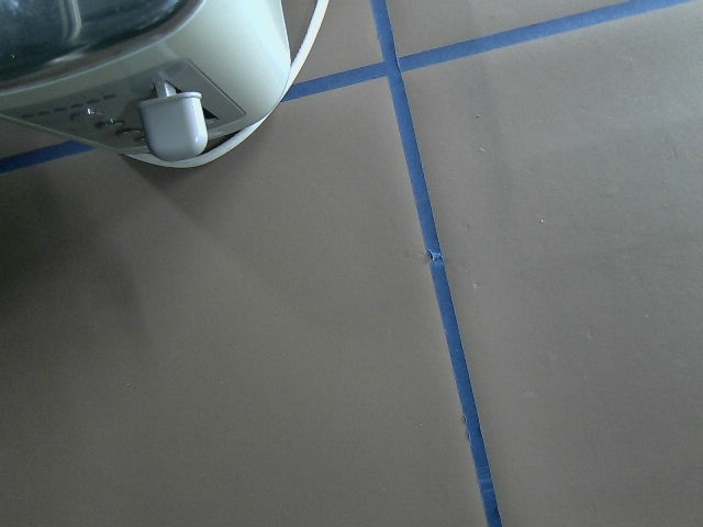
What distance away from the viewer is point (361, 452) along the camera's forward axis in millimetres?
368

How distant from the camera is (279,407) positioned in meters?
0.37

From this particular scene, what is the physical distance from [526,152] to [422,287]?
0.12 metres

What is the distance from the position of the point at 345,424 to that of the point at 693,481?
0.822 feet

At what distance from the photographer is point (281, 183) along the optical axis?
35.7cm

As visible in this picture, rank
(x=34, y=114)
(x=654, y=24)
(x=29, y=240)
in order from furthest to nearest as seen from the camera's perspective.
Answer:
(x=29, y=240) > (x=654, y=24) > (x=34, y=114)

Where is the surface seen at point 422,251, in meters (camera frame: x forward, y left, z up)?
(0.357, -0.049, 0.010)

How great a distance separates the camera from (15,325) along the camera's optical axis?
1.214 feet

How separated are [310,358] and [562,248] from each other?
19.2 centimetres

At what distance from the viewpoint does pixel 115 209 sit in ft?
1.19

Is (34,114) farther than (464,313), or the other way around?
(464,313)

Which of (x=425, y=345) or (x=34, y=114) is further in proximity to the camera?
(x=425, y=345)

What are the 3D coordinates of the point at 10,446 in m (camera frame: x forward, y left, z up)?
(0.376, 0.253, -0.133)

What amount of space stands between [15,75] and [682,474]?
451mm

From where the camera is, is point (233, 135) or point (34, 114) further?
point (233, 135)

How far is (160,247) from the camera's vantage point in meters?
0.36

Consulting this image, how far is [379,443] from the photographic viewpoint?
0.37 metres

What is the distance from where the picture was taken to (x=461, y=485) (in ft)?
1.20

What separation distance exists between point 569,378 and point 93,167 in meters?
0.37

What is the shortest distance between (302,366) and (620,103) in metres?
0.28

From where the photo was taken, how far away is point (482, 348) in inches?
14.16

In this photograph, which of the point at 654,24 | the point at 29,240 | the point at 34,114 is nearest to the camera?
the point at 34,114

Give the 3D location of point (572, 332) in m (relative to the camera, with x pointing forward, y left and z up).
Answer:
(0.357, -0.154, -0.046)
